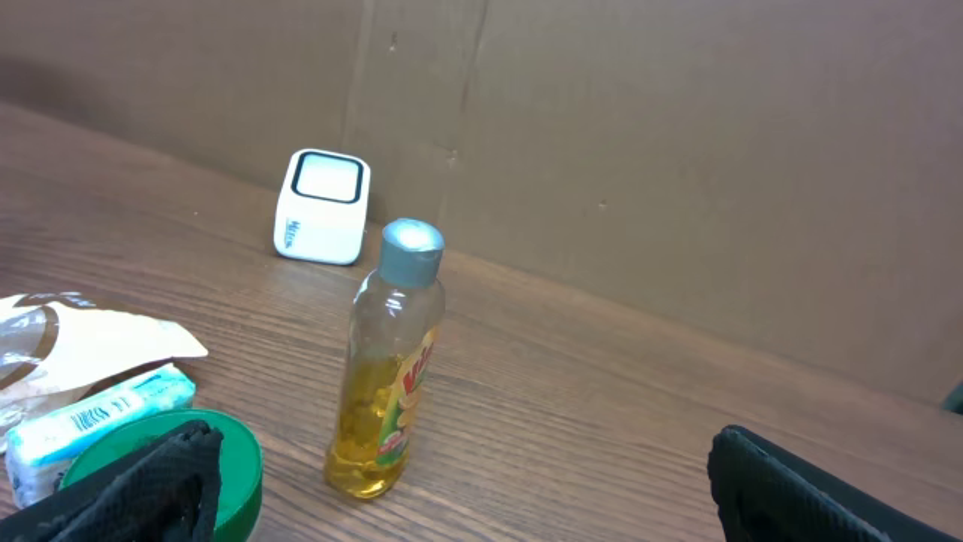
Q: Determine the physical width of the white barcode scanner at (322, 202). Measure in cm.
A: 8.6 cm
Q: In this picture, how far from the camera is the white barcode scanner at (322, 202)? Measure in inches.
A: 20.1 in
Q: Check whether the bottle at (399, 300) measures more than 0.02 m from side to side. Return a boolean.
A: True
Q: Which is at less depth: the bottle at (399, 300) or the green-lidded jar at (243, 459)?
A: The green-lidded jar
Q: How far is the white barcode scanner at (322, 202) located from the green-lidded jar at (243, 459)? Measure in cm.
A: 35.4 cm
